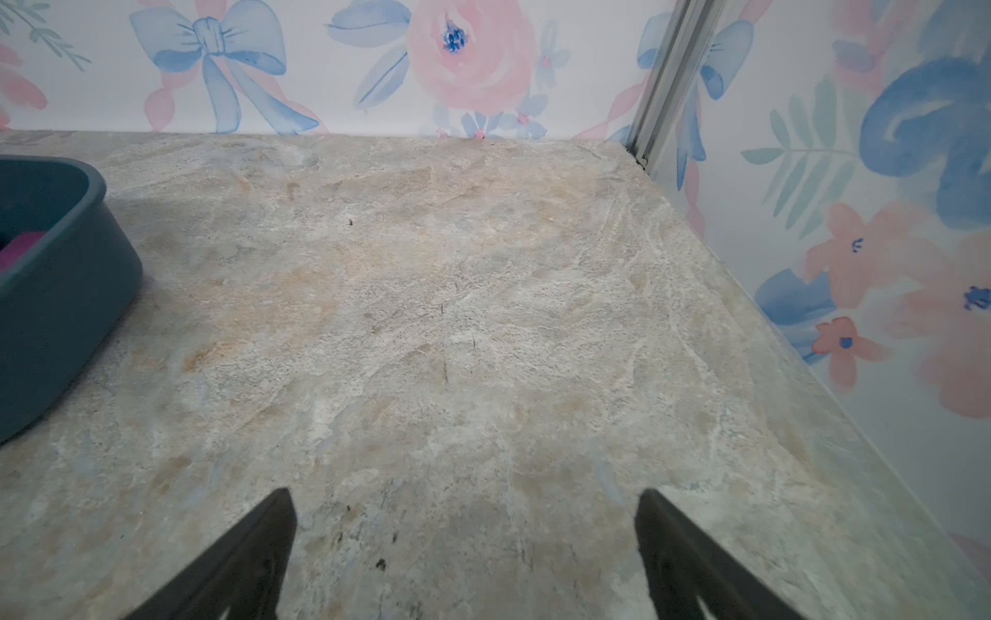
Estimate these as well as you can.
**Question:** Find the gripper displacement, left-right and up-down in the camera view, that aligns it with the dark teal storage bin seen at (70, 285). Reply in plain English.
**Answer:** It needs 21.7 cm to the left and 1.6 cm up.

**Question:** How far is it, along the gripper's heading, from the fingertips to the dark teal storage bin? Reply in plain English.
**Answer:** 10.7 cm.

